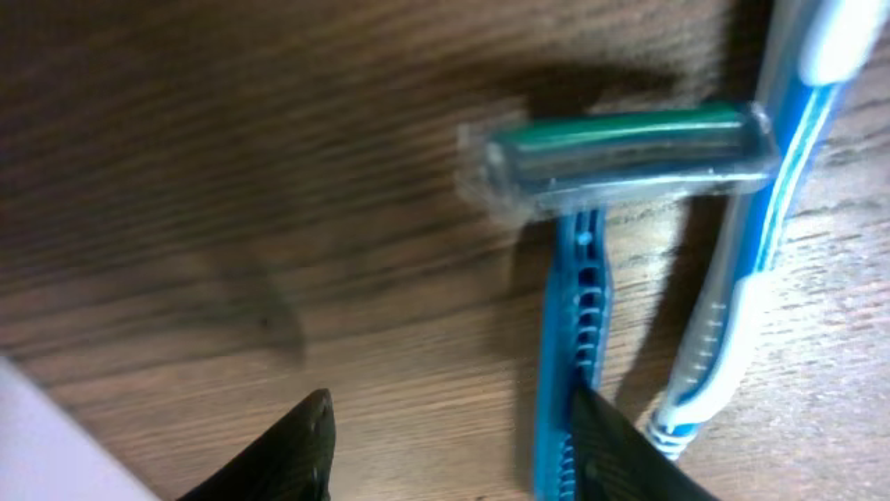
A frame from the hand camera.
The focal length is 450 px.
[INFO] Camera frame vertical offset sign from the tool axis for the toothbrush @ (x=823, y=32): up
[INFO] the toothbrush @ (x=823, y=32) lateral displacement relative to the gripper: 5 cm to the right
